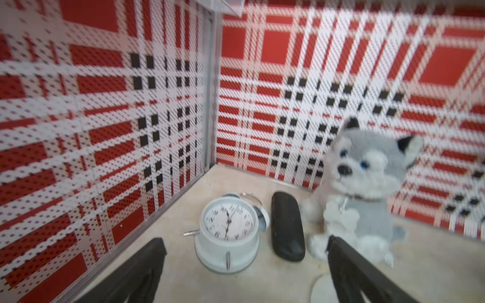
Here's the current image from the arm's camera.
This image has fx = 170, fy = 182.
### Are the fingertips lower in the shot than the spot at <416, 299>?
no

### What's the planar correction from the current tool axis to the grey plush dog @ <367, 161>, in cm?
right: 18.5 centimeters; down: 4.2 centimeters

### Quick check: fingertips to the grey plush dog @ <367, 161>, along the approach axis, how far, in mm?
159 millimeters

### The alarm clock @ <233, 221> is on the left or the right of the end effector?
left

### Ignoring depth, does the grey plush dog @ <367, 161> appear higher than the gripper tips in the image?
yes

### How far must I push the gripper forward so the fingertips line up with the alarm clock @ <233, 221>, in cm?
15.5 centimeters

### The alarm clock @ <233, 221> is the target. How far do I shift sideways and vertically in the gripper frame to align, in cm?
left: 2.1 centimeters; down: 15.6 centimeters

